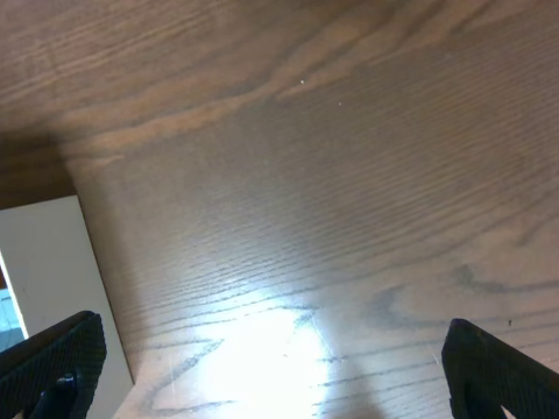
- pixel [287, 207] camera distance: 12.6 inches
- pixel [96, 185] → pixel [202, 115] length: 4.4 inches
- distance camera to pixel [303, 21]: 11.7 inches
